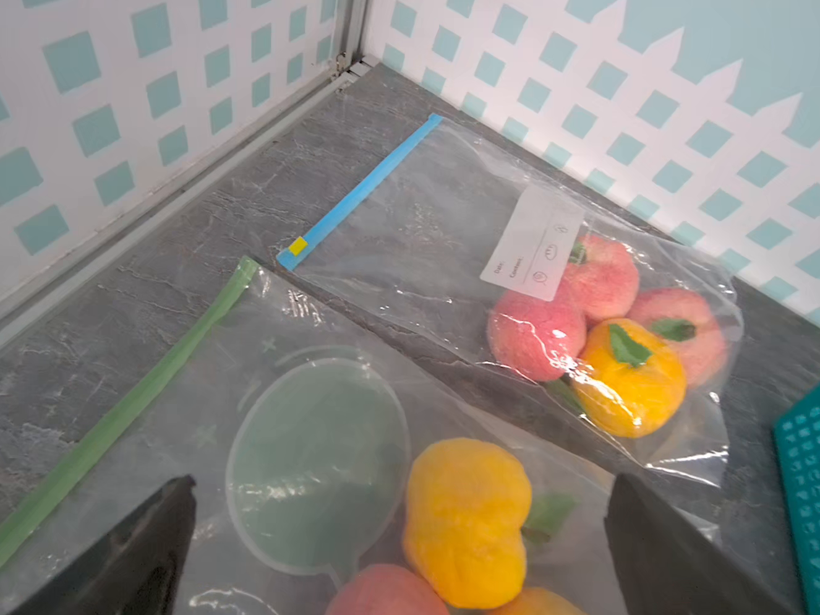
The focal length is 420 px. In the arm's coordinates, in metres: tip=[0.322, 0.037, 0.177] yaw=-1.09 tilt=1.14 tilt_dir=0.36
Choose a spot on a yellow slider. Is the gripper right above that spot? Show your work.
Yellow slider: pixel (297, 245)
Spot straight below the gripper: (319, 566)
Error right in the image ≈ -0.040 m
Error up in the image ≈ 0.193 m
Image right, in the arm's axes = (cos(yaw), sin(yaw)) = (cos(-1.09), sin(-1.09)) = (0.462, -0.887)
Image up, in the arm's axes = (-sin(yaw), cos(yaw)) = (0.887, 0.462)
Move = error right · image right + error up · image up = -0.040 · (0.462, -0.887) + 0.193 · (0.887, 0.462) = (0.153, 0.125) m
Target = tip + move = (0.322, 0.037) + (0.153, 0.125) = (0.475, 0.162) m
Distance to move = √(0.153² + 0.125²) = 0.198 m
Lined up (within 0.02 m)? 0.198 ≥ 0.02, so no
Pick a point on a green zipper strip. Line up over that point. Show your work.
Green zipper strip: pixel (90, 455)
Spot straight below the gripper: (319, 566)
Error right in the image ≈ -0.126 m
Error up in the image ≈ 0.043 m
Image right, in the arm's axes = (cos(yaw), sin(yaw)) = (cos(-1.09), sin(-1.09)) = (0.462, -0.887)
Image up, in the arm's axes = (-sin(yaw), cos(yaw)) = (0.887, 0.462)
Move = error right · image right + error up · image up = -0.126 · (0.462, -0.887) + 0.043 · (0.887, 0.462) = (-0.020, 0.132) m
Target = tip + move = (0.322, 0.037) + (-0.020, 0.132) = (0.302, 0.169) m
Distance to move = √((-0.020)² + 0.132²) = 0.134 m
Lined up before the move (within 0.02 m)? 0.134 ≥ 0.02, so no
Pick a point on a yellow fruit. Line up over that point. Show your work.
Yellow fruit: pixel (466, 520)
Spot straight below the gripper: (319, 566)
Error right in the image ≈ 0.066 m
Error up in the image ≈ 0.015 m
Image right, in the arm's axes = (cos(yaw), sin(yaw)) = (cos(-1.09), sin(-1.09)) = (0.462, -0.887)
Image up, in the arm's axes = (-sin(yaw), cos(yaw)) = (0.887, 0.462)
Move = error right · image right + error up · image up = 0.066 · (0.462, -0.887) + 0.015 · (0.887, 0.462) = (0.044, -0.052) m
Target = tip + move = (0.322, 0.037) + (0.044, -0.052) = (0.366, -0.015) m
Distance to move = √(0.044² + (-0.052)²) = 0.068 m
Lined up before the move (within 0.02 m)? 0.068 ≥ 0.02, so no
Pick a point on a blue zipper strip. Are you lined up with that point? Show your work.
Blue zipper strip: pixel (359, 192)
Spot straight below the gripper: (319, 566)
Error right in the image ≈ 0.004 m
Error up in the image ≈ 0.259 m
Image right, in the arm's axes = (cos(yaw), sin(yaw)) = (cos(-1.09), sin(-1.09)) = (0.462, -0.887)
Image up, in the arm's axes = (-sin(yaw), cos(yaw)) = (0.887, 0.462)
Move = error right · image right + error up · image up = 0.004 · (0.462, -0.887) + 0.259 · (0.887, 0.462) = (0.232, 0.116) m
Target = tip + move = (0.322, 0.037) + (0.232, 0.116) = (0.554, 0.153) m
Distance to move = √(0.232² + 0.116²) = 0.259 m
Lined up (within 0.02 m)? 0.259 ≥ 0.02, so no
